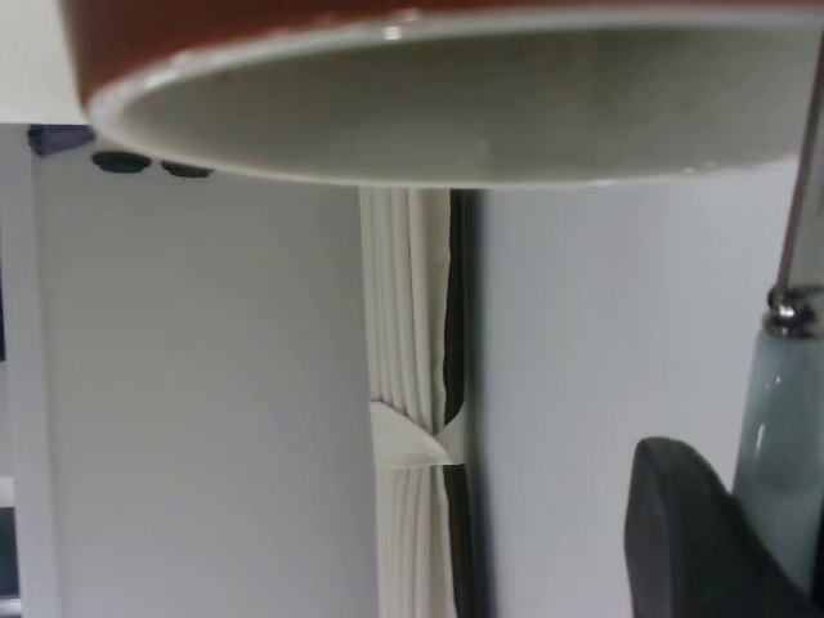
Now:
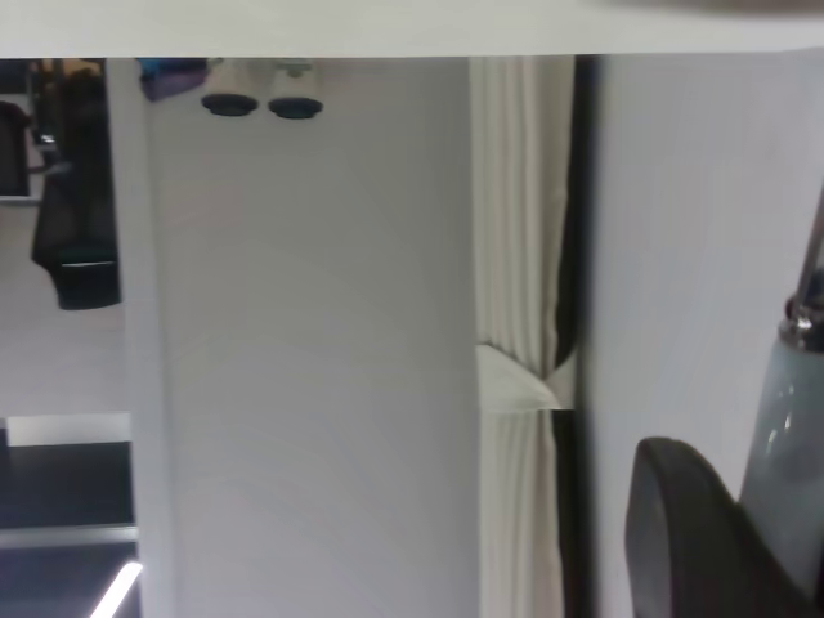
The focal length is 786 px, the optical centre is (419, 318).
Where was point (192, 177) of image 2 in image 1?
[80, 233]
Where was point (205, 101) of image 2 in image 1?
[95, 157]
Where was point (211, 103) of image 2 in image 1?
[102, 159]
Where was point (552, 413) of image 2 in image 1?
[444, 469]
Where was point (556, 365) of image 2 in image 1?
[446, 420]
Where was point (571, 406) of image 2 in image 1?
[462, 460]
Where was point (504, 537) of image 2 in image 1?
[398, 595]
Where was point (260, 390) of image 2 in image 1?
[149, 451]
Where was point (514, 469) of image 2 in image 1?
[407, 525]
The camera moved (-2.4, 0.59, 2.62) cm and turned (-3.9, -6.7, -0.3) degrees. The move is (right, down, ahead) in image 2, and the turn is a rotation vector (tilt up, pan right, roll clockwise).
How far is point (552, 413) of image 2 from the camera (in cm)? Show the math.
Match in image 1: (444, 469)
Lens distortion: small
Without the rotation = (444, 469) rotated by (3.9, 6.7, 0.3) degrees = (535, 416)
Disparity in x = 535 - 552 = -17 px
Pixels from centre = 535 - 419 = 116 px
Depth = (focal length × move right - pixels from centre × move ahead) / disparity = (786 × (-2.4) - 116 × 2.62) / (-17) = (-1886.4 - 303.92) / (-17) = -2190.32 / (-17) = 128.8 cm
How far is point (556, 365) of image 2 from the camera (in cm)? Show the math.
Match in image 1: (446, 420)
Lens distortion: small
Without the rotation = (446, 420) rotated by (3.9, 6.7, 0.3) degrees = (538, 367)
Disparity in x = 538 - 556 = -18 px
Pixels from centre = 538 - 419 = 119 px
Depth = (focal length × move right - pixels from centre × move ahead) / disparity = (786 × (-2.4) - 119 × 2.62) / (-18) = (-1886.4 - 311.78) / (-18) = -2198.18 / (-18) = 122.1 cm
